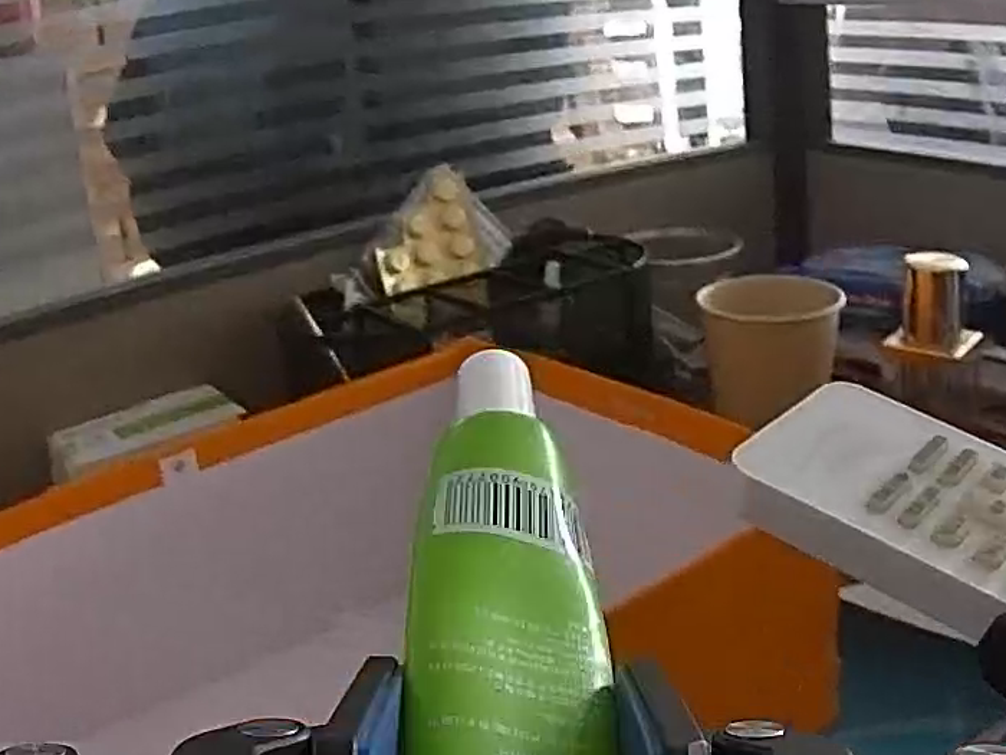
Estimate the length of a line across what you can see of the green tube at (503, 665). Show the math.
Physical span ≈ 3.0 cm
Edge pixels: (401, 667), (612, 663)
Span in pixels = √((612 − 401)² + (667 − 663)²) = 211 px
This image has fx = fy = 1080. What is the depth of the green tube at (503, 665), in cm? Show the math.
Distance = focal length × physical span ÷ span in pixels = 1080 × 3.0 ÷ 211 = 15.4 cm
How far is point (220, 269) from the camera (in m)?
0.55
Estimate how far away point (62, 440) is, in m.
0.50
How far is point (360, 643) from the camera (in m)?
0.44
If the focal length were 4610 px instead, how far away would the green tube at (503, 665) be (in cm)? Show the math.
Distance = focal length × physical span ÷ span in pixels = 4610 × 3.0 ÷ 211 = 65.5 cm
